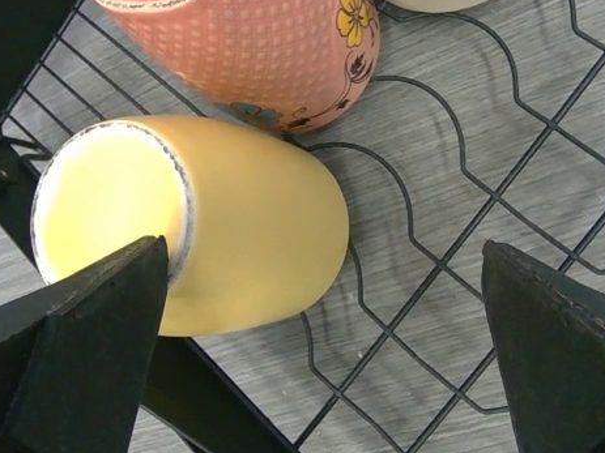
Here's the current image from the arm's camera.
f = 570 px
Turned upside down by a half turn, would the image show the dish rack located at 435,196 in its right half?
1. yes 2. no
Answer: 2
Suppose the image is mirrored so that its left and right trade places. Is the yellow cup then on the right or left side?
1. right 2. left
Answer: 1
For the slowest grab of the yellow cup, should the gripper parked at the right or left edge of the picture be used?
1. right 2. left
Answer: 1
